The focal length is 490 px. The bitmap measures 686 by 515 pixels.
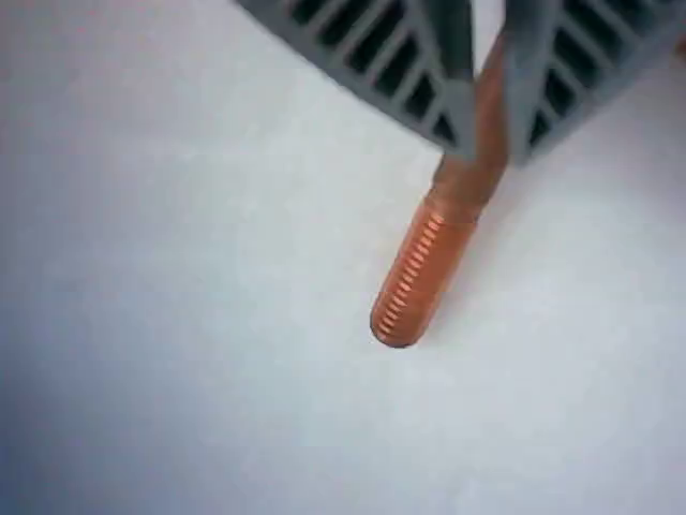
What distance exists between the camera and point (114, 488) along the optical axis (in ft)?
0.459

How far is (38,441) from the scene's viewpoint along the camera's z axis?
14.0cm

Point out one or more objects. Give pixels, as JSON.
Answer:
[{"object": "bolt", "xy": [429, 259]}]

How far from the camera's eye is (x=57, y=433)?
14.1 centimetres

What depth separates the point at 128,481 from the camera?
14.1 cm

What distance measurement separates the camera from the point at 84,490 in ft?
0.454
